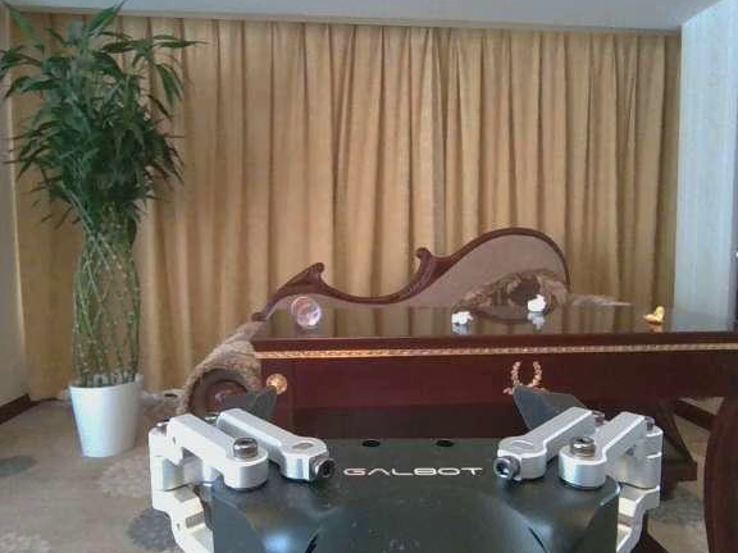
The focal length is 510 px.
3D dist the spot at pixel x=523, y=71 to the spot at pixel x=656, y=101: 928 mm.
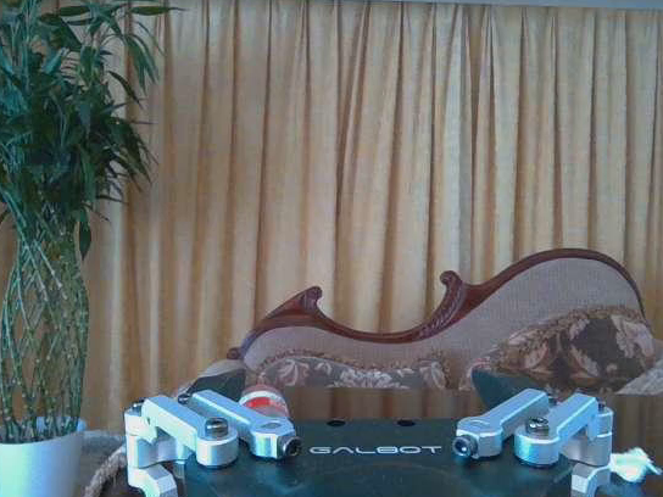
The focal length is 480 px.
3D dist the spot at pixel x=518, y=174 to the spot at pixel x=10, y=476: 2602 mm.
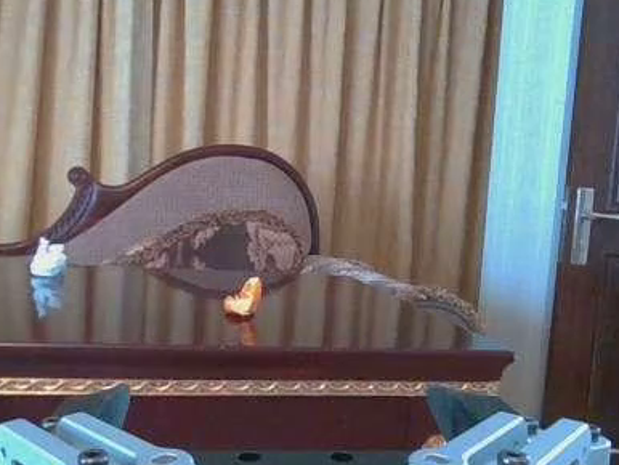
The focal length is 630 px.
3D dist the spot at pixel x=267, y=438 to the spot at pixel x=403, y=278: 2343 mm.
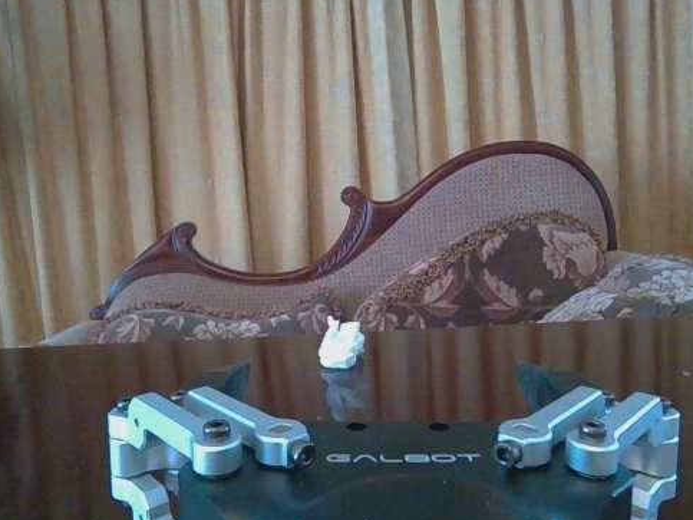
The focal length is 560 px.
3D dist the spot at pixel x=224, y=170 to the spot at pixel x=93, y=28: 809 mm.
